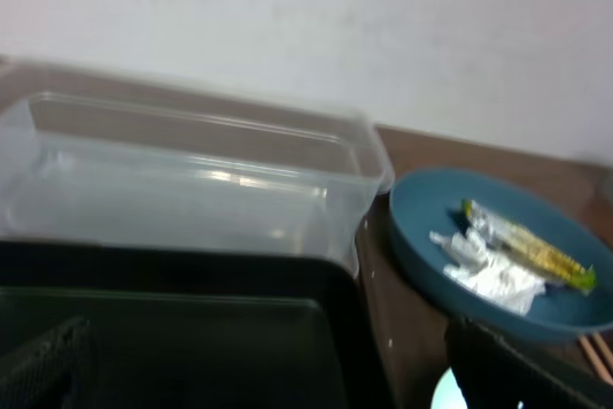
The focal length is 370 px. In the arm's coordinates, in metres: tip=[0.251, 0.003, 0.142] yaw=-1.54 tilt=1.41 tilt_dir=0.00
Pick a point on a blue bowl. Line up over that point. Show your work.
Blue bowl: at (567, 315)
Going straight down, the gripper lands: below the image
Offset right in the image ≈ 0.264 m
Offset up in the image ≈ 0.133 m
Image right, in the arm's axes = (cos(yaw), sin(yaw)) = (cos(-1.54), sin(-1.54)) = (0.031, -1.000)
Image up, in the arm's axes = (-sin(yaw), cos(yaw)) = (1.000, 0.031)
Move = offset right × image right + offset up × image up = 0.264 × (0.031, -1.000) + 0.133 × (1.000, 0.031) = (0.141, -0.260) m
Goal = tip + move = (0.251, 0.003) + (0.141, -0.260) = (0.392, -0.257) m
Length of the move = √(0.141² + (-0.260)²) = 0.296 m
Already lined up (within 0.02 m)? 0.296 ≥ 0.02, so no
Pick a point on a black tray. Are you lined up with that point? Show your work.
Black tray: at (227, 330)
Going straight down, the gripper lands: below the image
Offset right in the image ≈ -0.003 m
Offset up in the image ≈ 0.102 m
Image right, in the arm's axes = (cos(yaw), sin(yaw)) = (cos(-1.54), sin(-1.54)) = (0.031, -1.000)
Image up, in the arm's axes = (-sin(yaw), cos(yaw)) = (1.000, 0.031)
Move = offset right × image right + offset up × image up = -0.003 × (0.031, -1.000) + 0.102 × (1.000, 0.031) = (0.102, 0.006) m
Goal = tip + move = (0.251, 0.003) + (0.102, 0.006) = (0.353, 0.009) m
Length of the move = √(0.102² + 0.006²) = 0.102 m
Lined up (within 0.02 m)? 0.102 ≥ 0.02, so no
